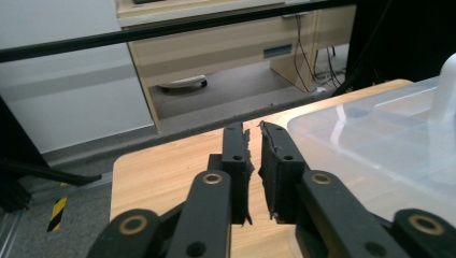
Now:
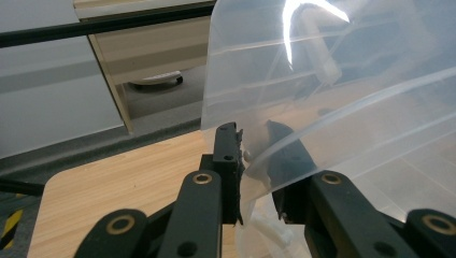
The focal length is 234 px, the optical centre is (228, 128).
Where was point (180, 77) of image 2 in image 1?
[204, 81]
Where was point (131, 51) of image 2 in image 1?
[164, 55]
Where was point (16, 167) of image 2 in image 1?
[59, 160]
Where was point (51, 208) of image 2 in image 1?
[121, 182]
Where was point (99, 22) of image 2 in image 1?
[142, 29]
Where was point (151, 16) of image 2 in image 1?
[186, 24]
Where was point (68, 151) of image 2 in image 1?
[103, 147]
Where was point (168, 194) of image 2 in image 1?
hidden
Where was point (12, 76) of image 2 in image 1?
[62, 78]
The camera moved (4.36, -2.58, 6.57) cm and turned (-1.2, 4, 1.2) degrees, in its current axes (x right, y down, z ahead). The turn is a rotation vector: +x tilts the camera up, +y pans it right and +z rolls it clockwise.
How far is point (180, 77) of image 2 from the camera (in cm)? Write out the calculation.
Match in image 1: (204, 81)
Lens distortion: small
Corrected for the turn = (204, 81) rotated by (1.2, -4, -1.2) degrees = (186, 76)
Shift in x = 186 - 180 = 6 px, too small to triangulate
Depth by eye ~ 195.4 cm
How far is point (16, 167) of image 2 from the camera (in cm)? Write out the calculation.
Match in image 1: (59, 160)
Lens distortion: small
Corrected for the turn = (59, 160) rotated by (1.2, -4, -1.2) degrees = (34, 161)
Shift in x = 34 - 16 = 18 px
Pixels from centre = 34 - 228 = -194 px
Depth = (focal length * move right - pixels from centre * move ahead) / shift = (234 * 4.36 - (-194) * 6.57) / 18 = (1020.24 - (-1274.58)) / 18 = 2294.82 / 18 = 127.5 cm
